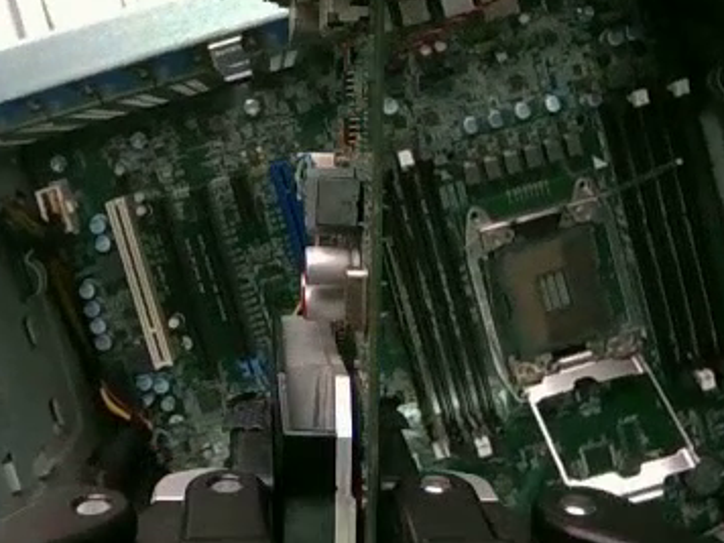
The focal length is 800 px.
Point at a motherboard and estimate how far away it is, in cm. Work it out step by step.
Position in the image: (562, 324)
Edge pixels: (95, 357), (719, 223)
Span in the image = √((719 − 95)² + (357 − 223)²) = 638 px
Real span ≈ 32.3 cm
Depth = focal length × real span / span in the image = 800 × 32.3 / 638 = 40.5 cm
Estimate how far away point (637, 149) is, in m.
0.398
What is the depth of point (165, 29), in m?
0.248
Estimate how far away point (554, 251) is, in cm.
40.3
